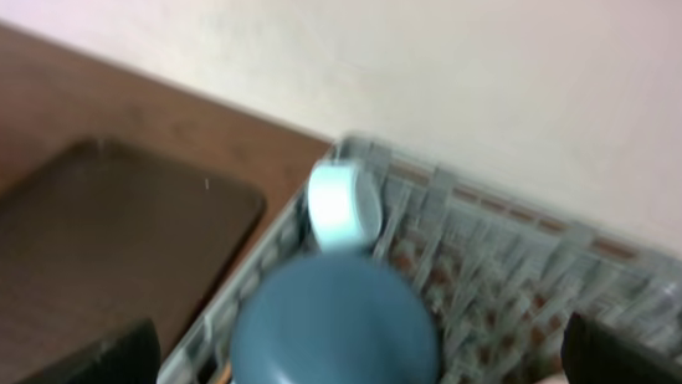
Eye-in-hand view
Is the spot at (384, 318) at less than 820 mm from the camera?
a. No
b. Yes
b
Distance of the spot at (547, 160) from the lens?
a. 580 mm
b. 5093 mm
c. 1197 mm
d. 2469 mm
a
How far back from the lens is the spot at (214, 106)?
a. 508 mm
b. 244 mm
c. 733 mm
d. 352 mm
c
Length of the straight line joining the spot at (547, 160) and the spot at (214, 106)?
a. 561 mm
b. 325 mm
a
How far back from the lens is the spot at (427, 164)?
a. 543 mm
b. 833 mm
a
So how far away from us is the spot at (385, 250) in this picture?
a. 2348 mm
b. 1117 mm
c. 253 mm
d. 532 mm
d
